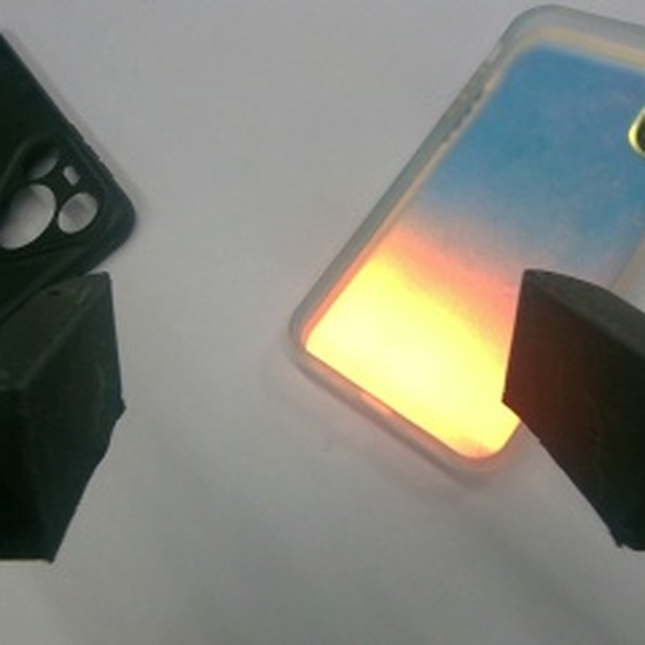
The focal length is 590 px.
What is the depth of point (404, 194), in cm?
19.6
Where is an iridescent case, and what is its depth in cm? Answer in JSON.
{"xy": [557, 162], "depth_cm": 18.5}
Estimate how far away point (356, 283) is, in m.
0.189
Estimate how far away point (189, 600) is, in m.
0.166
